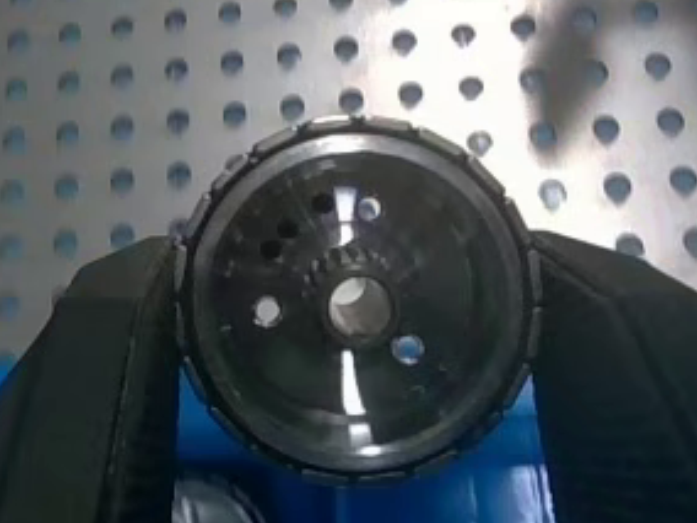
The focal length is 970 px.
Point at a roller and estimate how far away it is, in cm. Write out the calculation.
Position in the image: (354, 303)
Edges: (358, 119), (358, 482)
Apparent size = 482 - 119 = 363 px
Real size ≈ 3.7 cm
Distance = focal length × real size / apparent size = 970 × 3.7 / 363 = 9.9 cm
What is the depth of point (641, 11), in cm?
23.9
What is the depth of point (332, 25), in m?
0.254
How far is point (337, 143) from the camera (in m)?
0.099
